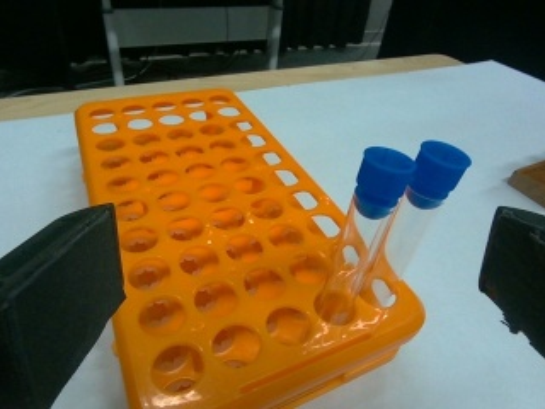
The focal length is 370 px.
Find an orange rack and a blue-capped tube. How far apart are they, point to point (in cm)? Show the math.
Orange rack: pixel (229, 218), depth ≈ 19.7 cm
Blue-capped tube: pixel (387, 167), depth ≈ 11.2 cm
Difference across the image ≈ 5.9 cm
Depth difference = 19.7 - 11.2 = 8.5 cm
Distance = √(difference across the image² + depth difference²) = √(5.9² + 8.5²) = 10.3 cm
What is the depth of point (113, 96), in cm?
42.9
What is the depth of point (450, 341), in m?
0.205
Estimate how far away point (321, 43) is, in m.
2.447
